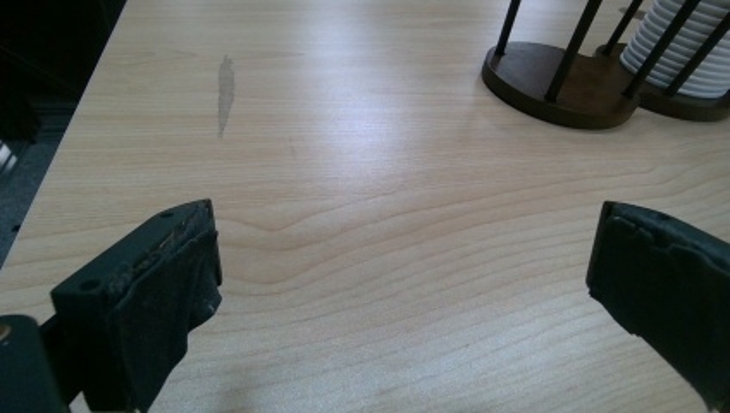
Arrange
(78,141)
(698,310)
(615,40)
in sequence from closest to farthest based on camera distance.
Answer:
(698,310) → (78,141) → (615,40)

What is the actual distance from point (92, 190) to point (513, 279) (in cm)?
17.9

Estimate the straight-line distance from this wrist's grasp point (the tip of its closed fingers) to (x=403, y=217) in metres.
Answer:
0.055

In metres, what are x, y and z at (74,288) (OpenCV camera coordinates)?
(-0.042, 0.012, 0.054)

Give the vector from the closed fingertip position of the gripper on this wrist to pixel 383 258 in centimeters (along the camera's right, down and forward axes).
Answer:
(-0.3, 1.9, 3.8)

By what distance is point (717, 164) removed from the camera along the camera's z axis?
22.9cm

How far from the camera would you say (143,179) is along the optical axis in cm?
16.4

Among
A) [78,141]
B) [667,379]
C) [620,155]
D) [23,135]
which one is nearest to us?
[667,379]

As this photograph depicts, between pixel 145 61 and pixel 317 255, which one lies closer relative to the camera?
pixel 317 255

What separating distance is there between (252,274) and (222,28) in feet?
0.749

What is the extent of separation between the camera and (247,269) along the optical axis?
0.139 m

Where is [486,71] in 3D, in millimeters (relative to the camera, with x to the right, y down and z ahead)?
(87, -97, 267)

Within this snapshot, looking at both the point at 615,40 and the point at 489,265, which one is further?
the point at 615,40

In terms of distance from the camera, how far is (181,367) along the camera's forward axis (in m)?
0.112

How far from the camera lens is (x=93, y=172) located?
0.538 ft

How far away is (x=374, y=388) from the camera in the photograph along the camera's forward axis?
11.4 cm

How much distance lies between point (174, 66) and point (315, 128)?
109 mm

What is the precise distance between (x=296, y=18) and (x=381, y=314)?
10.86 inches

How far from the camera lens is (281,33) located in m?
0.288

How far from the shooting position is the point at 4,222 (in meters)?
0.875

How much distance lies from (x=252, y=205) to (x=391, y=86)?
0.447 feet

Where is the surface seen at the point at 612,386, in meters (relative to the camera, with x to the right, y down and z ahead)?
(0.082, 0.060, 0.123)

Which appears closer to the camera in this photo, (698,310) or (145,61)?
(698,310)

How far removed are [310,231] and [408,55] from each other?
0.629 feet

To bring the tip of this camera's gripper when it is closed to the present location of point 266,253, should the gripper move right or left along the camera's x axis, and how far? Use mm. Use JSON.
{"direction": "left", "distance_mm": 48}

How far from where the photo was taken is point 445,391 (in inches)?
4.56

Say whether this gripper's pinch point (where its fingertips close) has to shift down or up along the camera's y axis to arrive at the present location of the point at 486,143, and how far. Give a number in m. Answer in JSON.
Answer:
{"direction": "up", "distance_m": 0.038}
